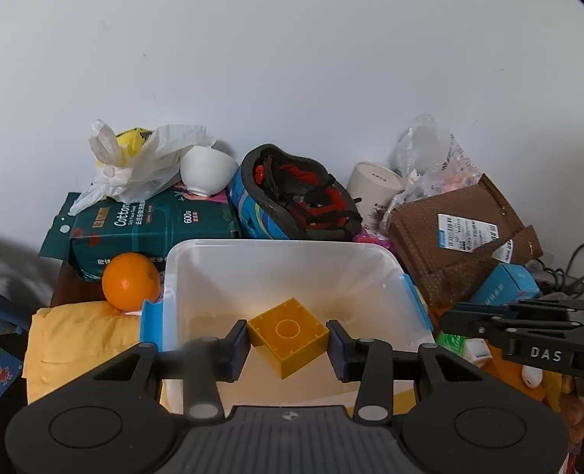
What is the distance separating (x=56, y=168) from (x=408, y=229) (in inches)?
26.99

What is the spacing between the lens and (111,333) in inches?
11.98

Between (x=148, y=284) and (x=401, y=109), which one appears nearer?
(x=148, y=284)

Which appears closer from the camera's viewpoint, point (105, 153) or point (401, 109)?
point (105, 153)

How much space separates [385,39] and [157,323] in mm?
600

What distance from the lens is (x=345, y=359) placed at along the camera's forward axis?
9.6cm

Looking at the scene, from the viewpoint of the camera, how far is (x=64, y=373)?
23.2 centimetres

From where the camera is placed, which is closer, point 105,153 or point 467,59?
point 105,153

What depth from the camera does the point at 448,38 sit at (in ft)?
1.475

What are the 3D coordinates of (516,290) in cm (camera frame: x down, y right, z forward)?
(7.2, 33.7, 32.8)

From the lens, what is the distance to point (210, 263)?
30.6cm

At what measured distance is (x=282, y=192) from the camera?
0.597m

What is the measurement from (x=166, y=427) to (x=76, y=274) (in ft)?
1.566

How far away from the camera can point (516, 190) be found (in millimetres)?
867

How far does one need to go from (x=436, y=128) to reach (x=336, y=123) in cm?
23.8

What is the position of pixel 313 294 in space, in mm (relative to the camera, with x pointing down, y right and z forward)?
(79, 31, 395)

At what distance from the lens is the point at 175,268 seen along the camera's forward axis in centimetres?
25.8

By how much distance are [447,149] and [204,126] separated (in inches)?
19.66

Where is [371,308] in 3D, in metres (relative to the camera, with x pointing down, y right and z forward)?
(0.097, 0.110, 0.376)

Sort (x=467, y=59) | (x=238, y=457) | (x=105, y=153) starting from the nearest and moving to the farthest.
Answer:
(x=238, y=457) → (x=105, y=153) → (x=467, y=59)

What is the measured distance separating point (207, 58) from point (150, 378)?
487 millimetres

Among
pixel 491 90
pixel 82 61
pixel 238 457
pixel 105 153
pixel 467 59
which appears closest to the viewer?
pixel 238 457

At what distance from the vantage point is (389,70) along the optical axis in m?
0.491
